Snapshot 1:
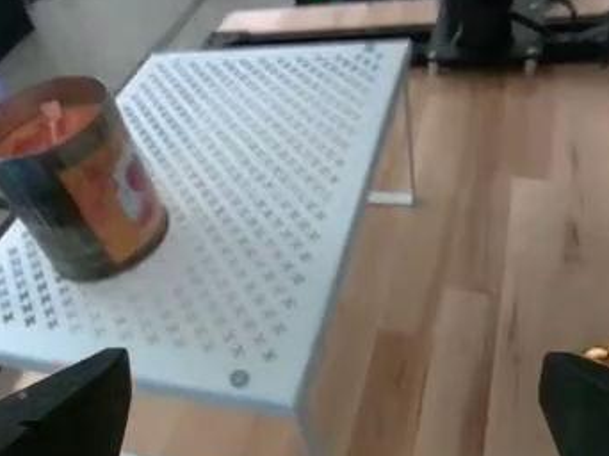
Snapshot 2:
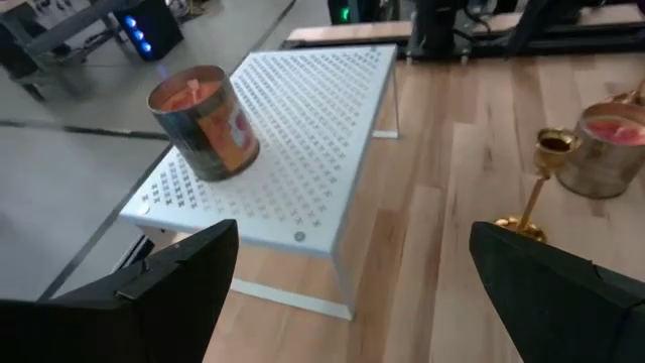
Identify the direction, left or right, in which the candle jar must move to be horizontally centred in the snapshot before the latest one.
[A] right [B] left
[A] right
